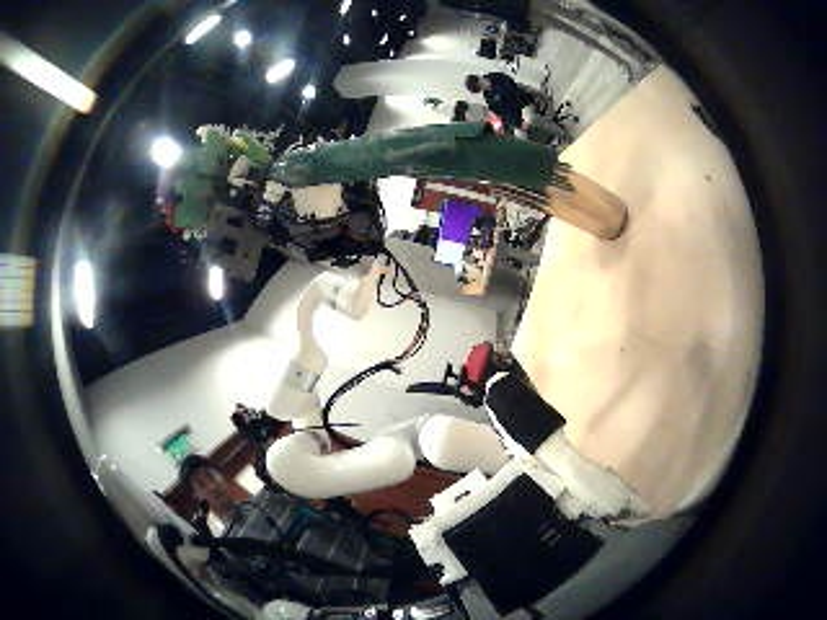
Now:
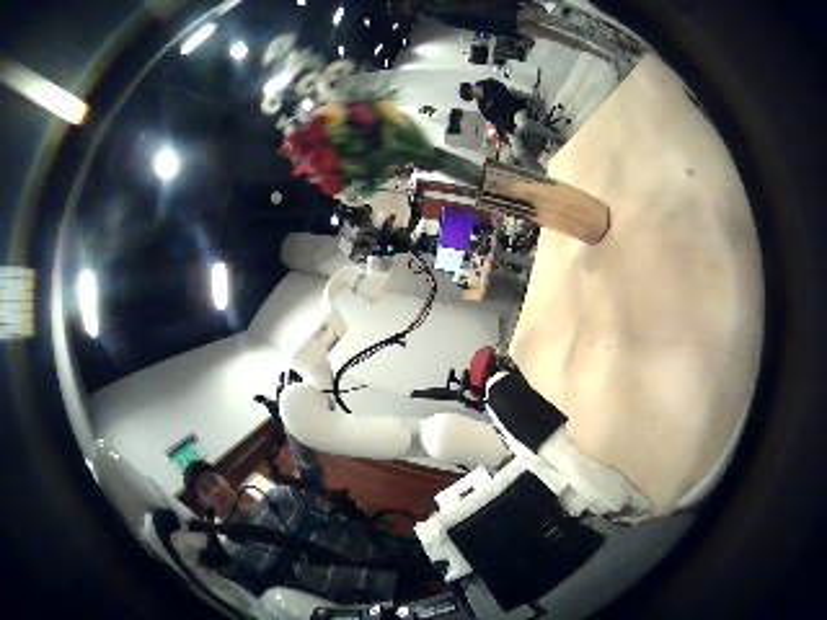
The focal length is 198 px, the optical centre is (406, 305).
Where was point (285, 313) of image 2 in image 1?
[282, 303]
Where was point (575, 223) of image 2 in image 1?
[587, 220]
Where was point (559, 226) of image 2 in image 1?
[570, 222]
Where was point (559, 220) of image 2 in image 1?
[571, 217]
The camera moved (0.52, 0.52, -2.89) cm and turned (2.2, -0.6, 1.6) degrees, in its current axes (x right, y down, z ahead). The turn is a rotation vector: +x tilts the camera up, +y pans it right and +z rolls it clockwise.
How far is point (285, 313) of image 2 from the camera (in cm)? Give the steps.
Match in image 1: (282, 303)
Lens distortion: too large to triangulate
Depth by eye ≈ 283.8 cm
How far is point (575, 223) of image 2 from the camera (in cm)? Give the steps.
Match in image 1: (587, 220)
Lens distortion: too large to triangulate
Depth by eye ≈ 32.3 cm
